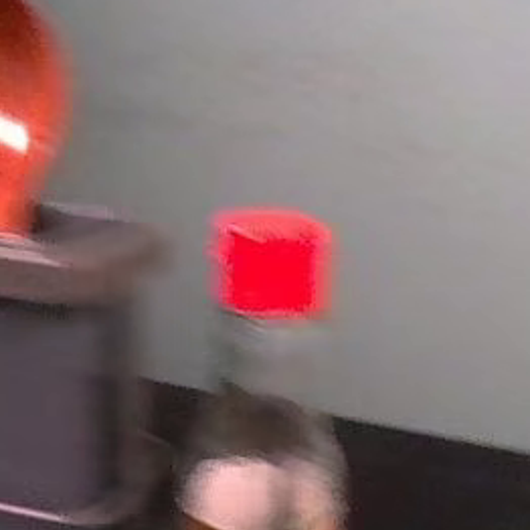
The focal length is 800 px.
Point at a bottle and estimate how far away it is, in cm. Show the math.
Location: (263, 502)
Opposite edges: (185, 478), (342, 478)
Size in the image = 342 - 185 = 157 px
Real size ≈ 4.7 cm
Distance = focal length · real size / size in the image = 800 · 4.7 / 157 = 23.9 cm
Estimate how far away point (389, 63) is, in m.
0.710
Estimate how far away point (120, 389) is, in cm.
25.1
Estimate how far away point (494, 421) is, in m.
0.780
